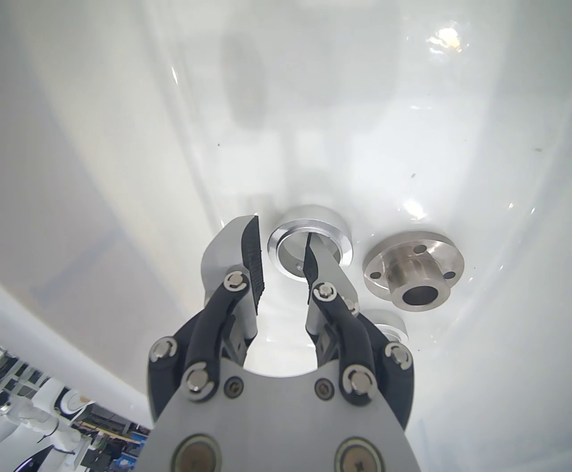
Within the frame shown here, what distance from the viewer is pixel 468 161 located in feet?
0.303

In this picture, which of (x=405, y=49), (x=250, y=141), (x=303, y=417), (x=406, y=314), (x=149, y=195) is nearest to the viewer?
(x=303, y=417)

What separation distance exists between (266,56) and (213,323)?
104 millimetres

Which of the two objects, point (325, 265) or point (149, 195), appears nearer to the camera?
point (325, 265)

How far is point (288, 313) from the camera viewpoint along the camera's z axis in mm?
188

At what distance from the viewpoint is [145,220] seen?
0.148 meters

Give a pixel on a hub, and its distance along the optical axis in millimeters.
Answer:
[412, 272], 112 millimeters

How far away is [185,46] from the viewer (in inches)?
3.29

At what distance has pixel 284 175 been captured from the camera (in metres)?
0.112

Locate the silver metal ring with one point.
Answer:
(313, 222)

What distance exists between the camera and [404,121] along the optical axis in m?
0.088

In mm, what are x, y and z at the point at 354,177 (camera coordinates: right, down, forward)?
(38, -31, 106)

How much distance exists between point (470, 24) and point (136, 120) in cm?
14.8

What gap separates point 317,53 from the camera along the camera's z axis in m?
0.079

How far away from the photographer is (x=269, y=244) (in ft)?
0.424

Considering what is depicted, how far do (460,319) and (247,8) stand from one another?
0.232 meters

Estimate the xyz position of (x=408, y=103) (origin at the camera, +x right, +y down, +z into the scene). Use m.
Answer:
(0.053, -0.055, 0.084)

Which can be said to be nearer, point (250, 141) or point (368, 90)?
point (368, 90)

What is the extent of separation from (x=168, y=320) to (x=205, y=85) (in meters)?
0.197
